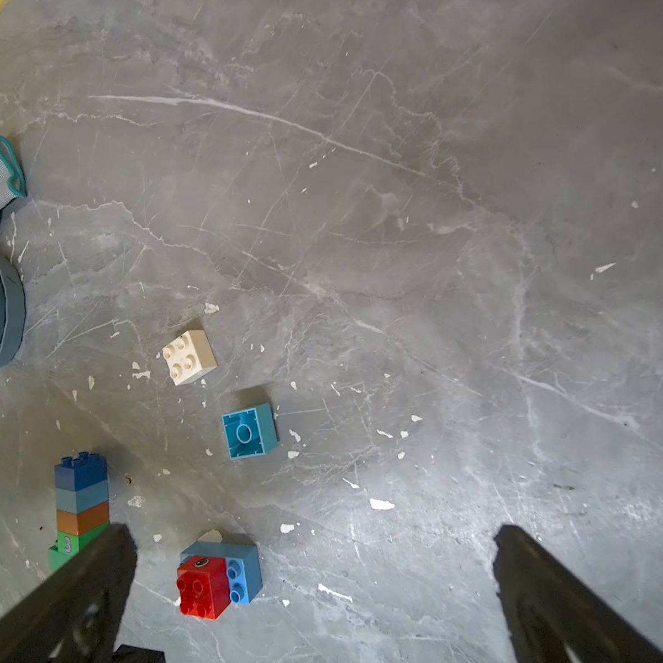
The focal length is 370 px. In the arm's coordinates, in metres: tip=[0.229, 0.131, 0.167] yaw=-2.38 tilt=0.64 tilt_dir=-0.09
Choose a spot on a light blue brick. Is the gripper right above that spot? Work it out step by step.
Light blue brick: at (251, 424)
Spot straight below the gripper: (419, 416)
Error right in the image ≈ -0.116 m
Error up in the image ≈ -0.013 m
Image right, in the arm's axes = (cos(yaw), sin(yaw)) = (cos(-2.38), sin(-2.38)) = (-0.724, -0.690)
Image up, in the arm's axes = (-sin(yaw), cos(yaw)) = (0.690, -0.724)
Move = error right × image right + error up × image up = -0.116 × (-0.724, -0.690) + (-0.013) × (0.690, -0.724) = (0.075, 0.089) m
Goal = tip + move = (0.229, 0.131) + (0.075, 0.089) = (0.304, 0.220) m
Distance to move = √(0.075² + 0.089²) = 0.116 m
Lined up (within 0.02 m)? 0.116 ≥ 0.02, so no
